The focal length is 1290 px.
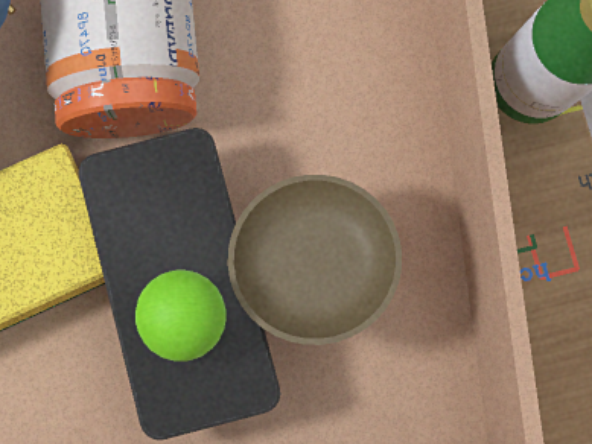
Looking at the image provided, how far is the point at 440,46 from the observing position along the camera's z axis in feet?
2.304

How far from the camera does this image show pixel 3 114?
2.240 feet

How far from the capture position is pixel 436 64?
711 millimetres

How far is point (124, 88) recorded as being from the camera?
0.615m

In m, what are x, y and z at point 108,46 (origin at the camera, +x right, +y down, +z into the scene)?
(-0.090, -0.085, 0.615)

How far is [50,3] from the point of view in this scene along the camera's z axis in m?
0.633

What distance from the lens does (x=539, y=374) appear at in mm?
695

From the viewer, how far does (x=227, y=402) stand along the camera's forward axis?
2.055 feet

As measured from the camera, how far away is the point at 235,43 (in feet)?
2.301
